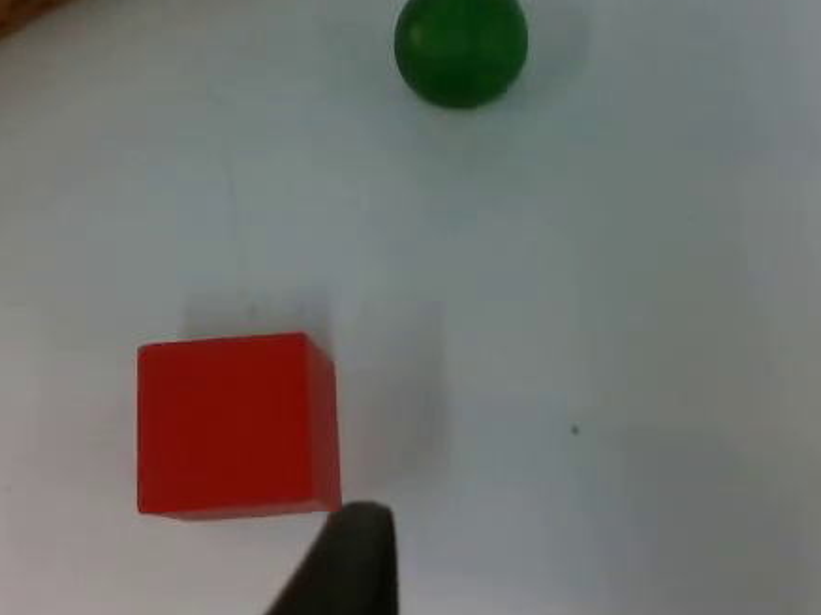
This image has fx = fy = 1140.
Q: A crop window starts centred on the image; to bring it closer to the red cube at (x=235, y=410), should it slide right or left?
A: left
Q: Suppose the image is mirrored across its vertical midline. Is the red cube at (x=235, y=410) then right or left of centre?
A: right
